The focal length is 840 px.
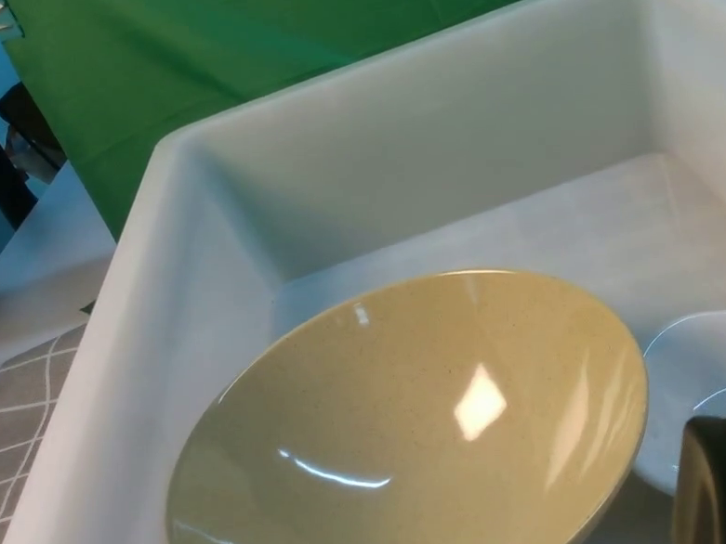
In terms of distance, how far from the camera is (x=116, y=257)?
51.7cm

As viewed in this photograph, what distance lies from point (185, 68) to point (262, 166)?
0.10 metres

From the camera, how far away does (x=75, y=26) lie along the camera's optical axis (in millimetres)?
668

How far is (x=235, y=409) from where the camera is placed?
452 millimetres

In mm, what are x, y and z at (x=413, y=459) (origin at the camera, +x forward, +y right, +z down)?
(455, 27, 102)

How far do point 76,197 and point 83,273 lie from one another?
0.24 meters

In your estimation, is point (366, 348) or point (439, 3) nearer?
point (366, 348)

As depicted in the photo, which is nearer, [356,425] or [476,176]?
[356,425]

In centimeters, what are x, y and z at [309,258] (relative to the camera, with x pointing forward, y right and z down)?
(70.2, -4.4, -1.1)

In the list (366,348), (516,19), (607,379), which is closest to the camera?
(607,379)

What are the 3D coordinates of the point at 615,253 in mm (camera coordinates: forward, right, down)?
(579, 178, -13)

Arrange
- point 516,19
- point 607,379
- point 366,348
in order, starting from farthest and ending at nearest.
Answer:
point 516,19 > point 366,348 > point 607,379

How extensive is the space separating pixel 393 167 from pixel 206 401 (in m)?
0.26

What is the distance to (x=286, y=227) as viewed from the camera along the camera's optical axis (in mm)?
687

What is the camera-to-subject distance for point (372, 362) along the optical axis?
47.8 cm

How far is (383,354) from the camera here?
0.48 metres

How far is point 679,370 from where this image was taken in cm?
44.5

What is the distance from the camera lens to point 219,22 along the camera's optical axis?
2.177 feet

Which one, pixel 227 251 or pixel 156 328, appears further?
pixel 227 251

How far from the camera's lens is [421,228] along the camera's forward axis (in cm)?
69.3

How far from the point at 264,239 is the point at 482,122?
200 millimetres

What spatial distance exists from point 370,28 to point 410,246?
0.580 ft

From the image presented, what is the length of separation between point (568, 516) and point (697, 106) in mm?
347
